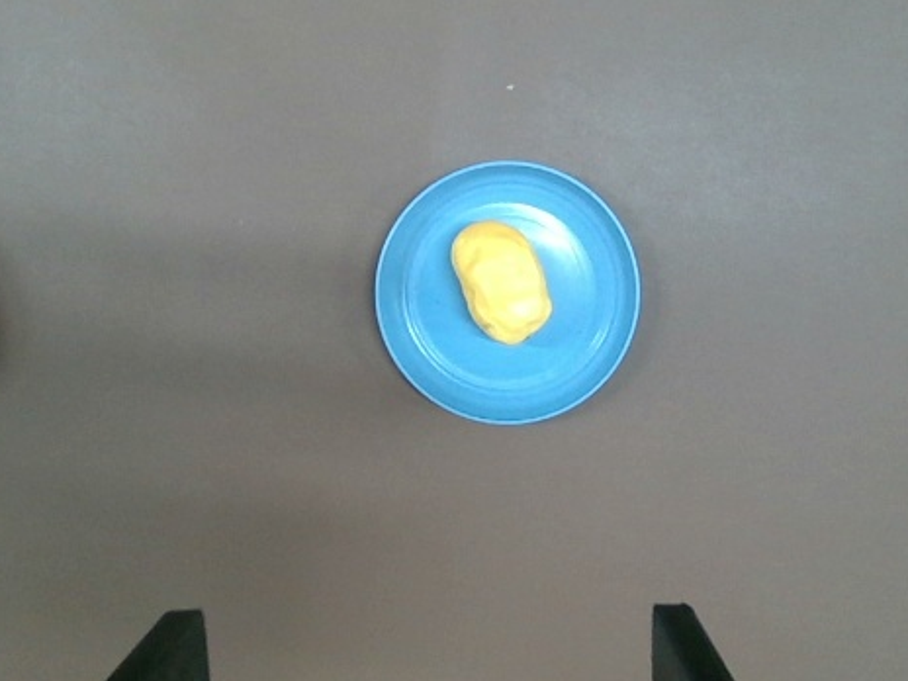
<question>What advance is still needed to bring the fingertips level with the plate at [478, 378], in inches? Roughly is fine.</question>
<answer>17 inches</answer>
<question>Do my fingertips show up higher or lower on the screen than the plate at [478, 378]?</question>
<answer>Lower</answer>
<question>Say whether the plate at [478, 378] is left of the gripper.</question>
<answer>No</answer>
